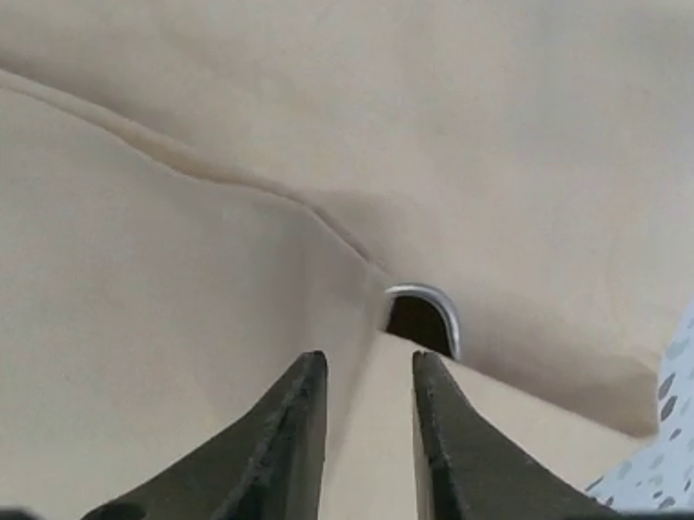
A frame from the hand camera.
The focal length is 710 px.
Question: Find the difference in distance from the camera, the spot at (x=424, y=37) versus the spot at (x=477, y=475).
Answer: about 16.4 cm

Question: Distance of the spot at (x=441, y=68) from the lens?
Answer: about 25.6 cm

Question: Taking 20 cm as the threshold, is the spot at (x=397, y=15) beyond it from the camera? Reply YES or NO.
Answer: YES

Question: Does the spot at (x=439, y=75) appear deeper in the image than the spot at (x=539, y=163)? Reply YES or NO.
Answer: NO

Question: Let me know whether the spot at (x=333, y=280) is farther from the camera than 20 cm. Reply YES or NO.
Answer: YES

